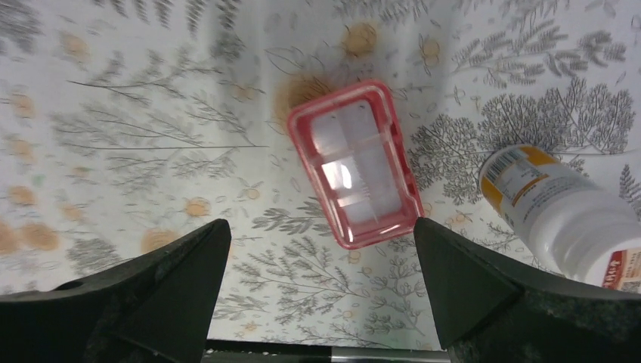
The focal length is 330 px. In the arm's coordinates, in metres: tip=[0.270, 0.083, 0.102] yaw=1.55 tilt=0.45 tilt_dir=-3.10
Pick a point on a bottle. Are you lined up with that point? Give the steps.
Bottle: at (575, 224)
Spot straight below the gripper: (326, 157)
Gap right in the image ~ 0.122 m
Gap up in the image ~ -0.004 m
Image right, in the arm's axes = (cos(yaw), sin(yaw)) = (cos(1.55), sin(1.55)) = (0.021, 1.000)
Image up, in the arm's axes = (-sin(yaw), cos(yaw)) = (-1.000, 0.021)
Move = gap right * image right + gap up * image up = 0.122 * (0.021, 1.000) + (-0.004) * (-1.000, 0.021) = (0.007, 0.122) m
Goal = tip + move = (0.270, 0.083) + (0.007, 0.122) = (0.277, 0.205) m
Length of the move = sqrt(0.007**2 + 0.122**2) = 0.122 m
Lined up (within 0.02 m)? 0.122 >= 0.02, so no
